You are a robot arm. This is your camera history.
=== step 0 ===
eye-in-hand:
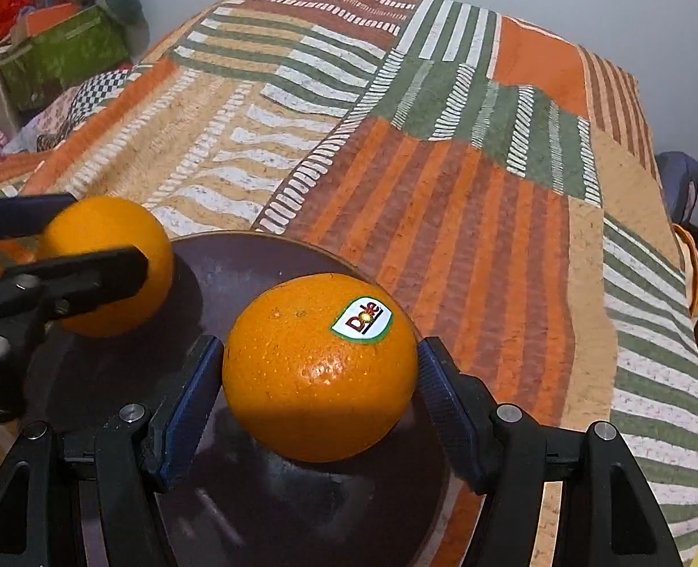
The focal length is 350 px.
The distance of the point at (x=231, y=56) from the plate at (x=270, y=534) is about 35.6 cm.
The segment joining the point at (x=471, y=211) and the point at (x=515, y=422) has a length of 16.2 cm.
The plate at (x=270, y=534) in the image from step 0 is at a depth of 11.0 cm.
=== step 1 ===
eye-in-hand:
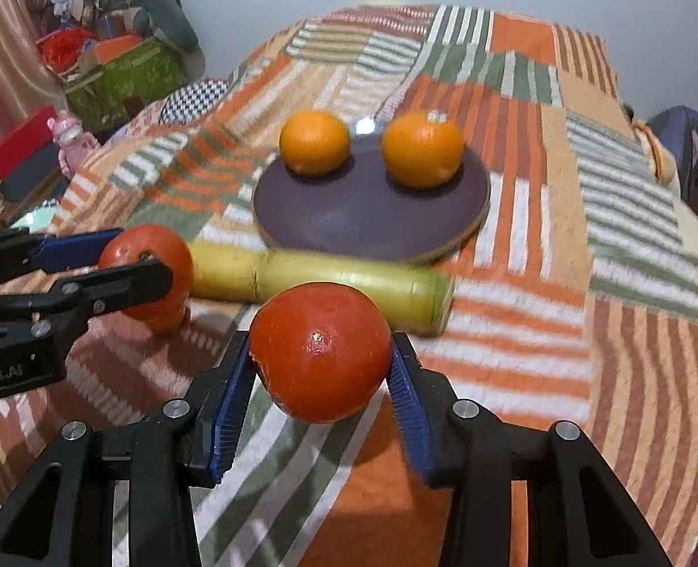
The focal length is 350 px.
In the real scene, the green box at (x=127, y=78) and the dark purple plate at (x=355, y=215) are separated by 141.9 cm, point to point.
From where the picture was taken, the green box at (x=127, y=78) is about 105.1 cm away.
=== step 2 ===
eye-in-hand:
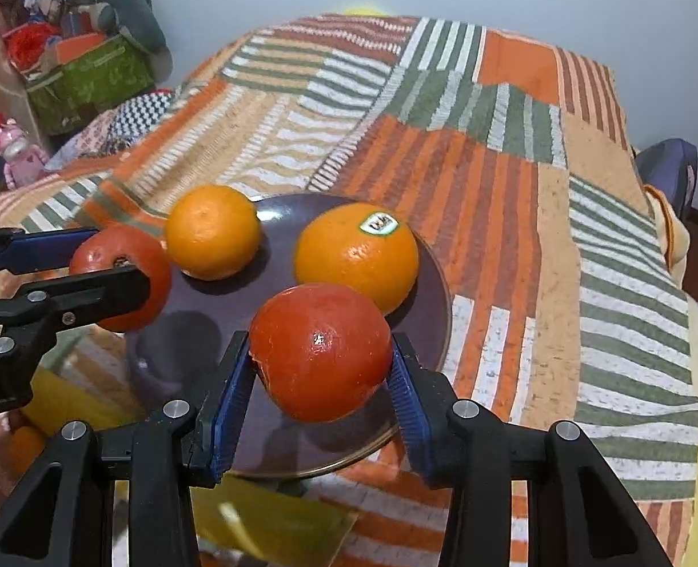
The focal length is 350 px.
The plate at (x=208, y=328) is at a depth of 20.2 cm.
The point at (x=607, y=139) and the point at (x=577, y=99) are 6.8 cm apart.
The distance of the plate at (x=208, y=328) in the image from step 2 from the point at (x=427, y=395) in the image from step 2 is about 15.5 cm.
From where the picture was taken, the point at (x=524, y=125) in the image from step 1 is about 33.4 cm away.
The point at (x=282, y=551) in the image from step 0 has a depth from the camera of 10.6 cm.
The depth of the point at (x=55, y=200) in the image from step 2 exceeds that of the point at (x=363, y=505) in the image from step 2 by 13.5 cm.
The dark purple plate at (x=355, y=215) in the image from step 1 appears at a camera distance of 27.3 cm.
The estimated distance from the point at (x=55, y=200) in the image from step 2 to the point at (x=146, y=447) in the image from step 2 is 36.5 cm.
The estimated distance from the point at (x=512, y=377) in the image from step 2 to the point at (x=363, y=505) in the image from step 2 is 10.1 cm.
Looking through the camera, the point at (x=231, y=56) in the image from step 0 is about 26.7 cm away.
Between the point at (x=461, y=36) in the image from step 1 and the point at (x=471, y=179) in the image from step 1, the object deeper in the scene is the point at (x=461, y=36) in the image from step 1.
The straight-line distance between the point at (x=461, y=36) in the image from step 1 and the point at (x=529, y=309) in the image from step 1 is 47.1 cm.
